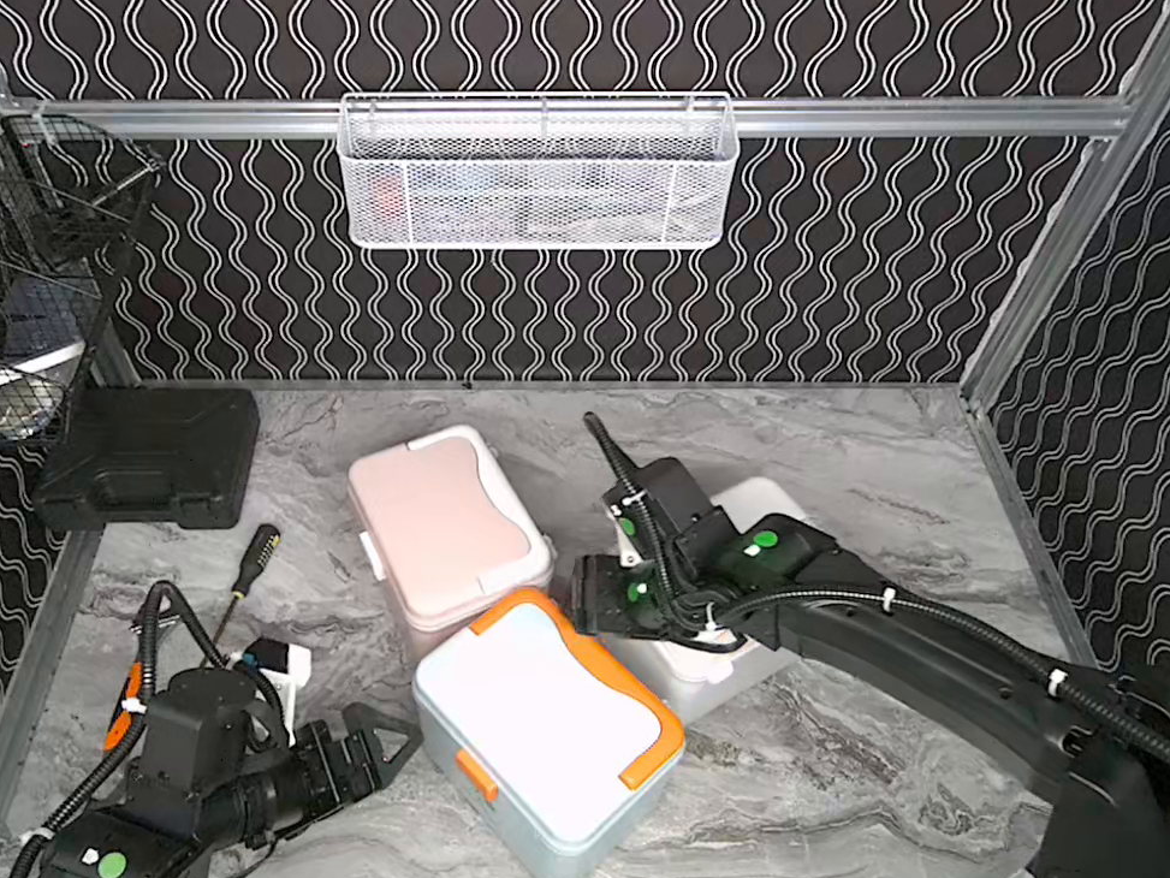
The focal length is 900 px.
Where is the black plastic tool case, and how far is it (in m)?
(191, 452), 1.093 m
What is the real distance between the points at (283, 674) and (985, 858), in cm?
67.5
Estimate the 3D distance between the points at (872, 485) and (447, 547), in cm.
58.2
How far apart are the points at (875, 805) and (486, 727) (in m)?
0.408
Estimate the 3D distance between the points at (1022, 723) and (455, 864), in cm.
53.9
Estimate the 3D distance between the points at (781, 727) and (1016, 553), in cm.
38.8
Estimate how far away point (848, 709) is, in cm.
94.3
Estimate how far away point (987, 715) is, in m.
0.482
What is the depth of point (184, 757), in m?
0.561
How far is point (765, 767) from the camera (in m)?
0.900
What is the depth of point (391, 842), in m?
0.857
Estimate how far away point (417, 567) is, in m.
0.874
